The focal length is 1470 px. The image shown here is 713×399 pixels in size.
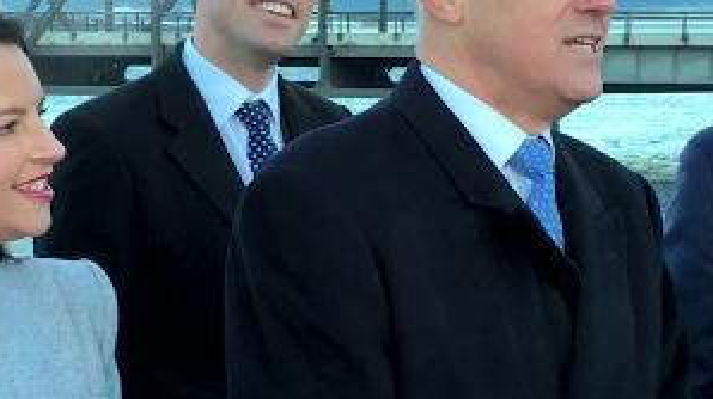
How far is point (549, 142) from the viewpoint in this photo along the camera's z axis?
2.41m

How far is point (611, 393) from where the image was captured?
2.24m

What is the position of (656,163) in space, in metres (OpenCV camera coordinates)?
(7.62, -0.91, 37.33)

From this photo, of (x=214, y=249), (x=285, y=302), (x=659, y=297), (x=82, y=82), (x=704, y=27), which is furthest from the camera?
(x=82, y=82)

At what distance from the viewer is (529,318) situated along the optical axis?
2.20 metres

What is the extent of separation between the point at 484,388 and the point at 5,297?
83 centimetres

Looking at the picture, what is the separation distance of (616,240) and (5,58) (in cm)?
105

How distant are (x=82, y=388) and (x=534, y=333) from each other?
0.78m

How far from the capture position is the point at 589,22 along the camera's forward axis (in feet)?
7.32

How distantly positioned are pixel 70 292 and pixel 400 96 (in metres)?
0.68

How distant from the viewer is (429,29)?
2.32 m

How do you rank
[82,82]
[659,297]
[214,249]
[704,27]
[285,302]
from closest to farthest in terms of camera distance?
[285,302]
[659,297]
[214,249]
[704,27]
[82,82]

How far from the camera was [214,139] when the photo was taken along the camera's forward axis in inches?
136

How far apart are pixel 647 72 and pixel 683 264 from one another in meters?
33.2

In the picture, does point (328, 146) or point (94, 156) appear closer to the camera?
point (328, 146)

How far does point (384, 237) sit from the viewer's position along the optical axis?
84.1 inches

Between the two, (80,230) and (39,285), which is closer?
(39,285)

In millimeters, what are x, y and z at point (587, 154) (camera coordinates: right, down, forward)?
(402, -79, 2559)

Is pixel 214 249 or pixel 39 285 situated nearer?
pixel 39 285

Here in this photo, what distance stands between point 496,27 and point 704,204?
1013 mm

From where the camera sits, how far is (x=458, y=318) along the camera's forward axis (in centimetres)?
215

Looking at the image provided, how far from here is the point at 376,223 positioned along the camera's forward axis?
7.03 feet

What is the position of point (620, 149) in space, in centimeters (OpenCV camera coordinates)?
(770, -147, 4285)
